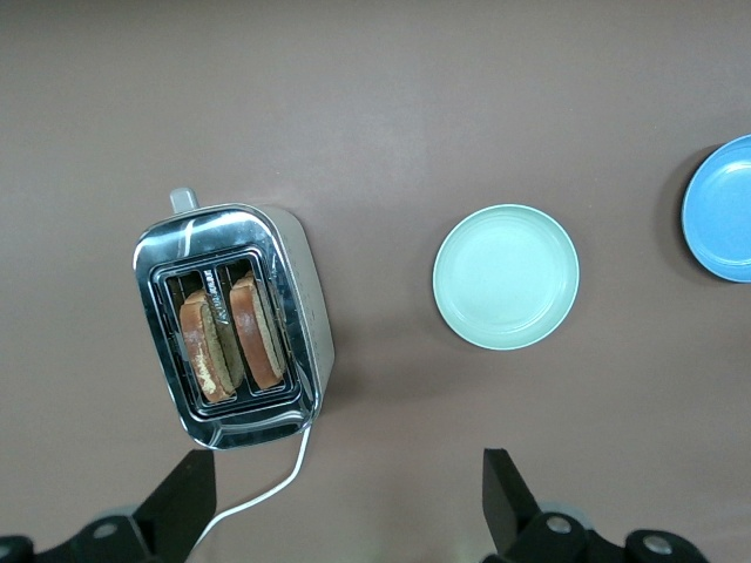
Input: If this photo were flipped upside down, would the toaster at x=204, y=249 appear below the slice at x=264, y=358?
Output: yes
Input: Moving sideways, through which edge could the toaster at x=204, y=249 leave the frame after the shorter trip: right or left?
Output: left
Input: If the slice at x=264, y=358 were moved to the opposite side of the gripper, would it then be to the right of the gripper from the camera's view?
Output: yes
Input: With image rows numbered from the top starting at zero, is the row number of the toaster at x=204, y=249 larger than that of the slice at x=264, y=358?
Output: no
